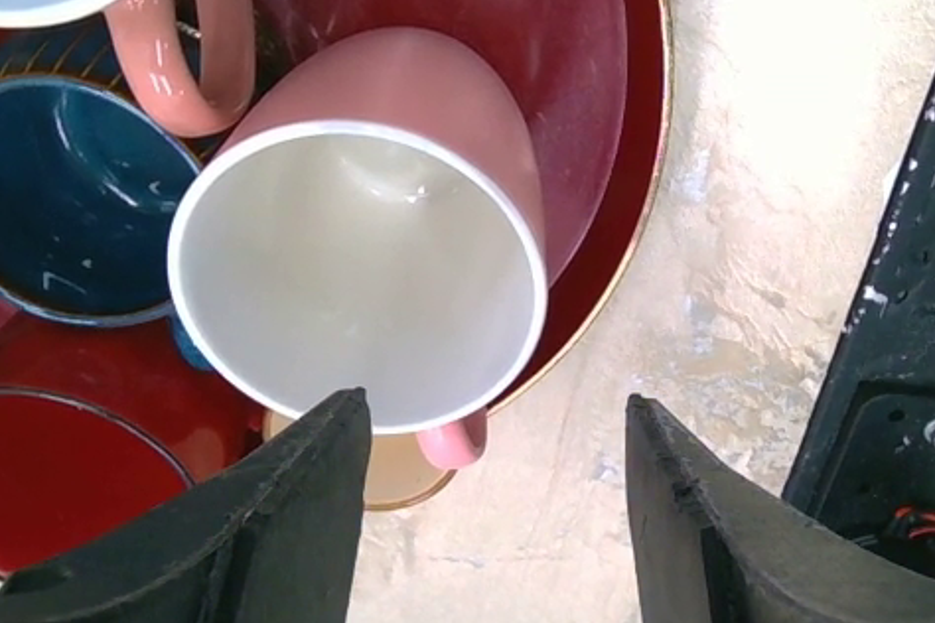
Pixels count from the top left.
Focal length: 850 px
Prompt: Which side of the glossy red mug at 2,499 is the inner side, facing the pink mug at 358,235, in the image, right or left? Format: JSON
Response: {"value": "right"}

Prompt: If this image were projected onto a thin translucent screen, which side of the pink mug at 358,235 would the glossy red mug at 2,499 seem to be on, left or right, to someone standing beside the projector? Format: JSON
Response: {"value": "left"}

